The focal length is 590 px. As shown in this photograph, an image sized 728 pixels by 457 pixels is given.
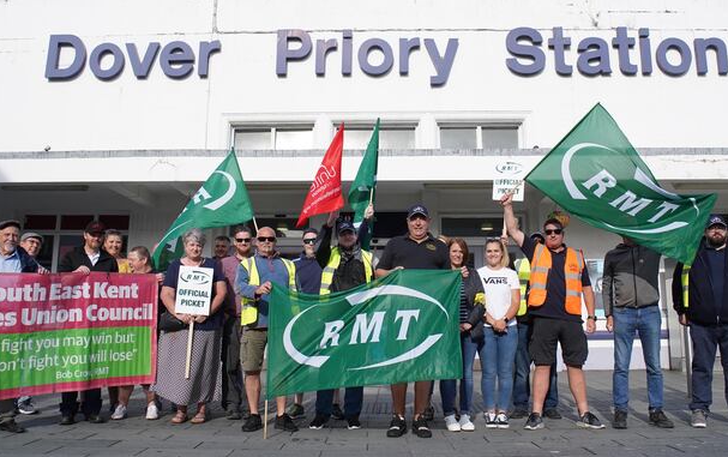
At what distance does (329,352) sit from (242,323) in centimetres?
102

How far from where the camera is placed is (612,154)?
5649mm

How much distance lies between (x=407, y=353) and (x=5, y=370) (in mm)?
3692

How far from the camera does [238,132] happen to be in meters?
12.2

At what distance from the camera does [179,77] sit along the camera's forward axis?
1204cm

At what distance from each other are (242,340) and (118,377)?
1.38 metres

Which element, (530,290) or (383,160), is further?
(383,160)

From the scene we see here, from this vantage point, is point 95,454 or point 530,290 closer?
point 95,454

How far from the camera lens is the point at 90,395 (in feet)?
20.1

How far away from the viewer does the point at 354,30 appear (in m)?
12.0

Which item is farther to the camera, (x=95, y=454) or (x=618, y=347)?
(x=618, y=347)

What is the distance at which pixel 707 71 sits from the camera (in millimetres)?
11551

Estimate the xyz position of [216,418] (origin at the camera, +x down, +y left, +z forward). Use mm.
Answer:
(2002, 1560, 6406)

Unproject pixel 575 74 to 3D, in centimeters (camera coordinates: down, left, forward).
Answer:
(-308, -424, 1167)

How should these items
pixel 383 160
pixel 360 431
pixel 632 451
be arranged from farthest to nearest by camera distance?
1. pixel 383 160
2. pixel 360 431
3. pixel 632 451

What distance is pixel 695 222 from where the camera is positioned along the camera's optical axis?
5482 mm

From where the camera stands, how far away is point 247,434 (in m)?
5.46

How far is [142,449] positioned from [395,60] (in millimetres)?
9034

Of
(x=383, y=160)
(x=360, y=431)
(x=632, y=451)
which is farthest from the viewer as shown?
(x=383, y=160)

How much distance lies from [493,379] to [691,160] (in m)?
6.53

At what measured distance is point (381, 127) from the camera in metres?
12.0

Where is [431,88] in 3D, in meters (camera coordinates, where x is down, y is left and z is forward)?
(-2.83, -1.35, 11.78)

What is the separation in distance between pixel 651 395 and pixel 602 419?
0.60 m
